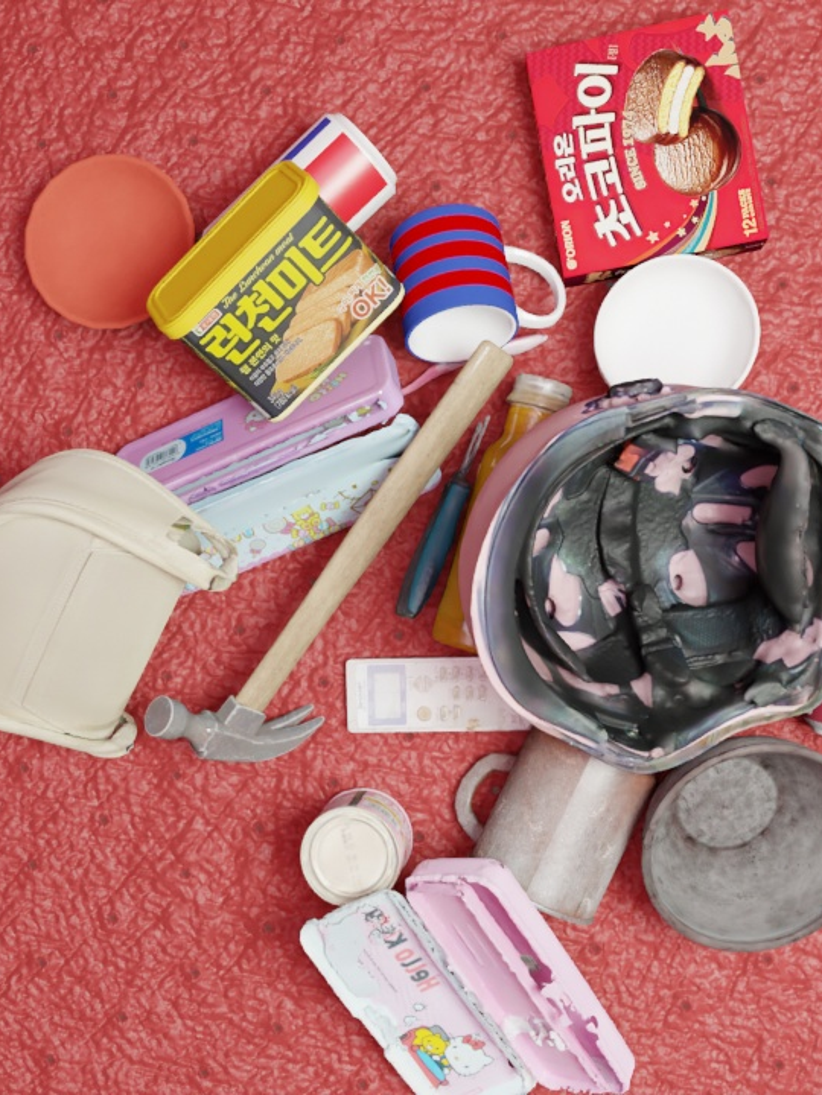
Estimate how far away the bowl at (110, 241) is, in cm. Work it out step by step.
Opposite edges: (108, 154), (108, 329)
Actual size across the line of sight ≈ 12.3 cm
Apparent size = 329 − 154 = 175 px
Focal length ≈ 1400 px
Depth = focal length × actual size ÷ apparent size = 1400 × 12.3 ÷ 175 = 98.4 cm
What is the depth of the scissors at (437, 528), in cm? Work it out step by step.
Opposite edges: (490, 417), (399, 616)
Actual size across the line of sight ≈ 14.7 cm
Apparent size = √((490 − 399)² + (616 − 417)²) = 219 px
Depth = focal length × actual size ÷ apparent size = 1400 × 14.7 ÷ 219 = 94.0 cm
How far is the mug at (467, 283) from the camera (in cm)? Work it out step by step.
Opposite edges: (397, 279), (562, 280)
Actual size across the line of sight ≈ 10.8 cm
Apparent size = √((562 − 397)² + (280 − 279)²) = 165 px
Depth = focal length × actual size ÷ apparent size = 1400 × 10.8 ÷ 165 = 91.6 cm
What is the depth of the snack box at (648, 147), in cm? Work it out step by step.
Opposite edges: (628, 29), (667, 255)
Actual size across the line of sight ≈ 15.3 cm
Apparent size = √((667 − 628)² + (255 − 29)²) = 229 px
Depth = focal length × actual size ÷ apparent size = 1400 × 15.3 ÷ 229 = 93.5 cm
